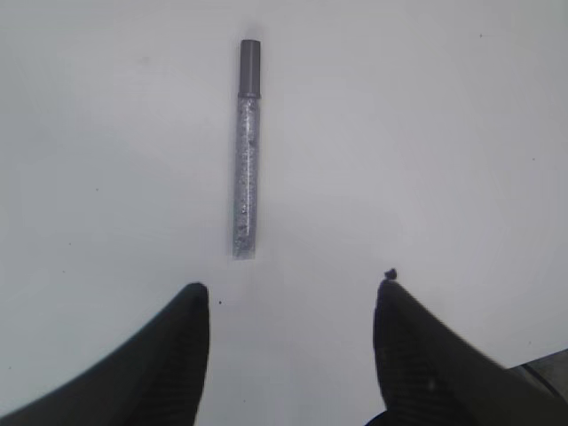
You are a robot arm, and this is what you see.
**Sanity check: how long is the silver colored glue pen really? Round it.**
approx. 0.13 m

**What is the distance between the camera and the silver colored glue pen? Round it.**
approx. 0.25 m

